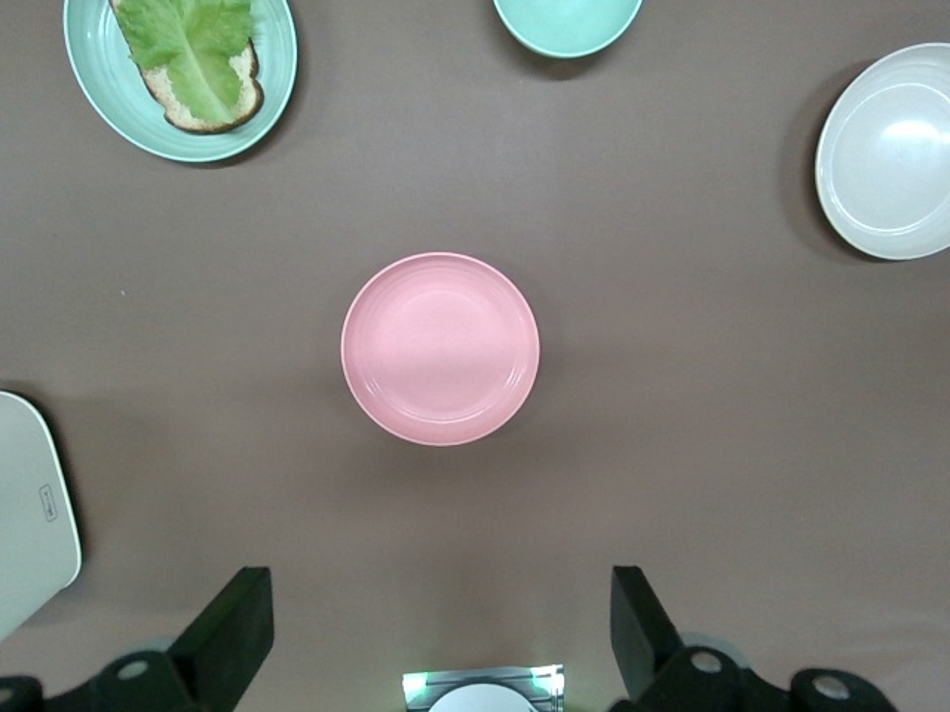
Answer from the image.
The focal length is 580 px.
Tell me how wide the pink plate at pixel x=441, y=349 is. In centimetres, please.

19.9

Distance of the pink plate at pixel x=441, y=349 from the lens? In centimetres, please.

59.6

